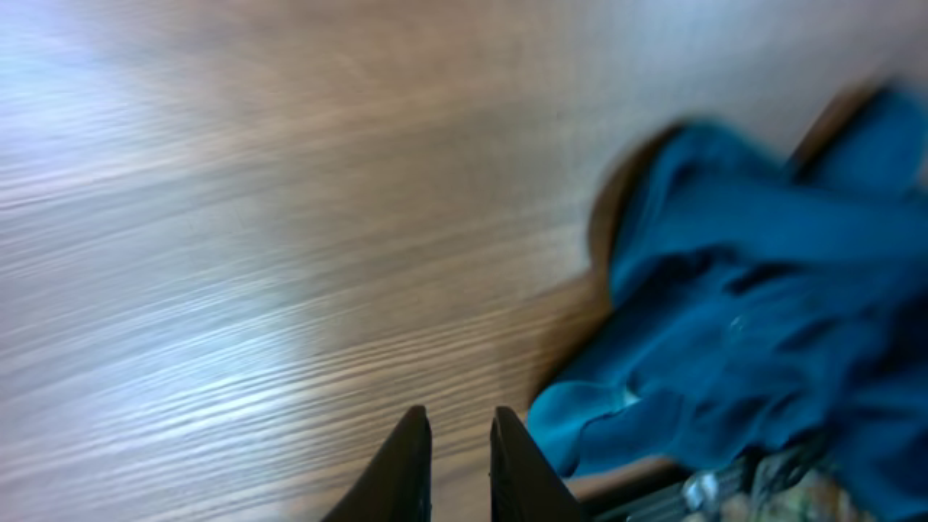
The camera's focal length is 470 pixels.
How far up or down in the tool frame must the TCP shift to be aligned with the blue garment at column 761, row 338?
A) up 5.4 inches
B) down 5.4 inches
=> B
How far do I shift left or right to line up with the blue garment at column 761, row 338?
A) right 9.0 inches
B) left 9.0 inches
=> A
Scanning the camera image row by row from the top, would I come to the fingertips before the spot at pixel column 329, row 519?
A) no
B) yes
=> B
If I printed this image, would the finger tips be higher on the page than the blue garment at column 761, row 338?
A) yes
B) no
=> B
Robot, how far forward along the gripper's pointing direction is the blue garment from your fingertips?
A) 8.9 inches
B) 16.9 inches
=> A
